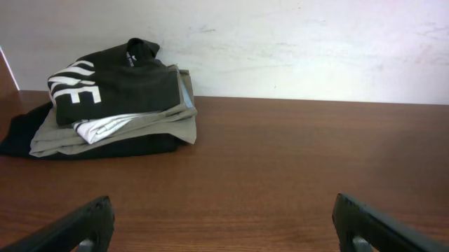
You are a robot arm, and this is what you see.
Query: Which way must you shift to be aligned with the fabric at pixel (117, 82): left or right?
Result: left
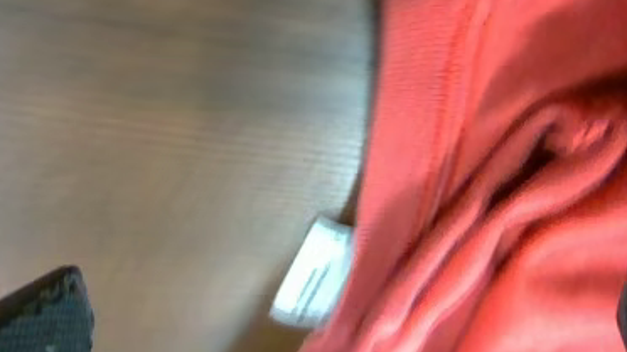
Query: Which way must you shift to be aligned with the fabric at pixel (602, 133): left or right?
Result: right
